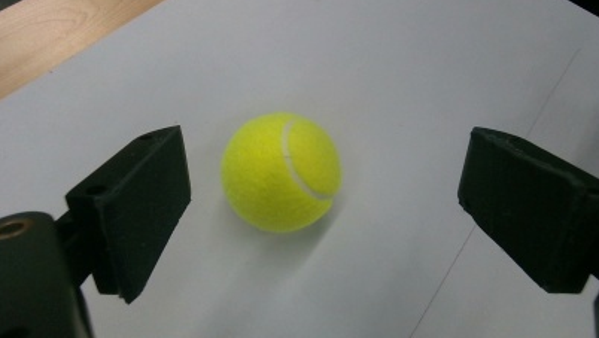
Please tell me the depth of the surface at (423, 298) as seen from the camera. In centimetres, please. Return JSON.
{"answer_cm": 19.6}
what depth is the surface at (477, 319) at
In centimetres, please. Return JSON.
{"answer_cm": 19.5}
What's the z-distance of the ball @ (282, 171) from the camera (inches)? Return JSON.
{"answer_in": 6.0}
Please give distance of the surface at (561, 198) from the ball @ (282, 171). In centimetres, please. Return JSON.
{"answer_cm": 10.6}
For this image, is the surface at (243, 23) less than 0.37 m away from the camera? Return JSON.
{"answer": true}
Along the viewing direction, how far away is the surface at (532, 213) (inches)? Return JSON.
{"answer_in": 2.8}
